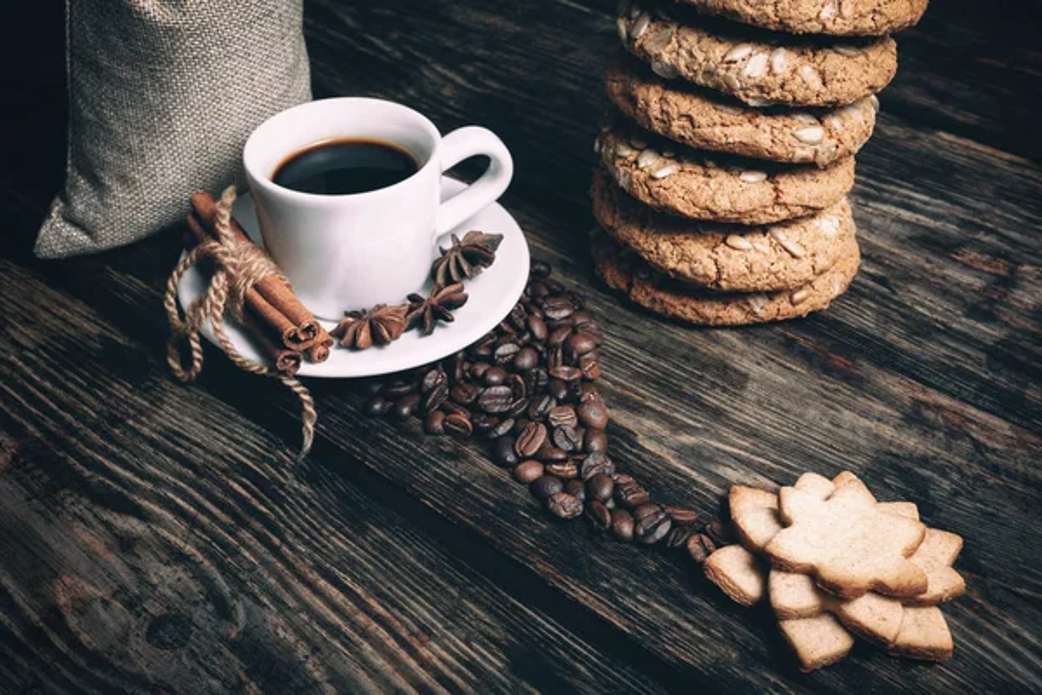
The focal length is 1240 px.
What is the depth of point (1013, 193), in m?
0.536
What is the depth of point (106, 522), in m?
0.391
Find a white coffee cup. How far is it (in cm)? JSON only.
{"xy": [375, 219], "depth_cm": 41.0}
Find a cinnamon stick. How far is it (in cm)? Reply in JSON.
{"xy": [257, 320], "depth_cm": 41.0}
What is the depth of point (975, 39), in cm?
59.2
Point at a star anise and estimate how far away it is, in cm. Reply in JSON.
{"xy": [466, 258], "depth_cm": 44.5}
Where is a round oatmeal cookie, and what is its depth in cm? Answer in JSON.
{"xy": [737, 120], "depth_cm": 40.4}
